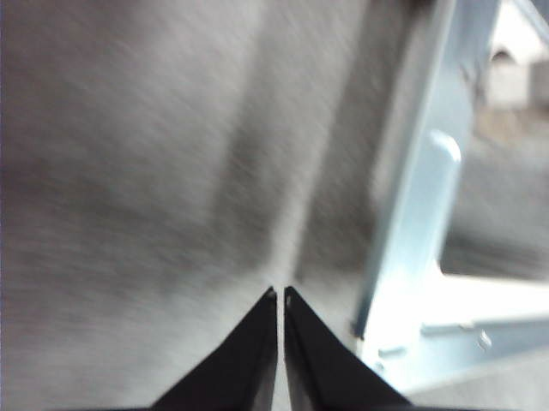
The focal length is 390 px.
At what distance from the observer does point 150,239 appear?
0.383 feet

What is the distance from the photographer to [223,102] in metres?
0.125

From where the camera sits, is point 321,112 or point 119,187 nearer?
point 119,187

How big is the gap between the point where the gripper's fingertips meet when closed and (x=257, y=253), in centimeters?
2.4

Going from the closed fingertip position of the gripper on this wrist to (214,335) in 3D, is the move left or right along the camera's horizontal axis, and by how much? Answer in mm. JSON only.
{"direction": "left", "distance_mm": 24}

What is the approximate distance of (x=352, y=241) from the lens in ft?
0.563

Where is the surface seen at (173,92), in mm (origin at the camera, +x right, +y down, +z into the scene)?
(-31, -34, 115)

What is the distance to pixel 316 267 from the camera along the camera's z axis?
16.0 centimetres

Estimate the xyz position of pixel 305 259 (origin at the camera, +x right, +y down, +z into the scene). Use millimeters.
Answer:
(10, 21, 156)

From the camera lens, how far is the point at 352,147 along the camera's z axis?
0.535 feet

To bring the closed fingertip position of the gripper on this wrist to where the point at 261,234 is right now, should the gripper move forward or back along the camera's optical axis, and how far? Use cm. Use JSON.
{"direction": "forward", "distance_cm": 1.8}

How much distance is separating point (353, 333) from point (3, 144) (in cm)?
10.9

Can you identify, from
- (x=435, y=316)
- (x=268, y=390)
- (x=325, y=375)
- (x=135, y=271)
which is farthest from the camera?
(x=435, y=316)

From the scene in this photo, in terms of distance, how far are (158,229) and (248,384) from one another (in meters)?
0.061

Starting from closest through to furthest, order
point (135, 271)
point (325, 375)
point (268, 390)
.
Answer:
1. point (325, 375)
2. point (268, 390)
3. point (135, 271)

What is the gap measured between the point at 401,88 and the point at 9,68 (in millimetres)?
146

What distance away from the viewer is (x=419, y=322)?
135 millimetres

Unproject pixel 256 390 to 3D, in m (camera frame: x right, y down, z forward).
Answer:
(-0.005, 0.037, 0.078)

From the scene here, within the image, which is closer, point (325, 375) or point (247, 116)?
point (325, 375)

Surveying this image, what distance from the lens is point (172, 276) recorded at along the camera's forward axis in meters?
0.123

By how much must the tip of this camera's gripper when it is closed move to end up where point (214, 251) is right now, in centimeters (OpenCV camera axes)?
(-2.3, -1.4, 0.7)

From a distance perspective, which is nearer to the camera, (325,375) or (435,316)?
(325,375)

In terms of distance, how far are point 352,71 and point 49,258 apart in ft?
0.408

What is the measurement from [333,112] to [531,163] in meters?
0.189

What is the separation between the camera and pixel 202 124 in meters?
0.121

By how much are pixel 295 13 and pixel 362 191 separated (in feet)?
0.250

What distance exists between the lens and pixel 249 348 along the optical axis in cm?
8.4
